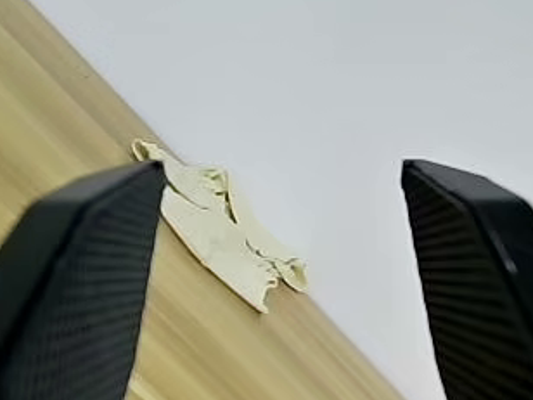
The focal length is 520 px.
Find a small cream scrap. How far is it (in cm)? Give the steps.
Position in the image: (218, 225)
Edge pixels: (148, 141), (272, 288)
Apparent size = √((272 − 148)² + (288 − 141)²) = 192 px
Physical size ≈ 22.1 cm
Depth = focal length × physical size ÷ apparent size = 520 × 22.1 ÷ 192 = 59.9 cm
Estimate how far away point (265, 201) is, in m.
0.651
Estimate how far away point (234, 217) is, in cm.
62.8
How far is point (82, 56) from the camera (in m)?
0.618
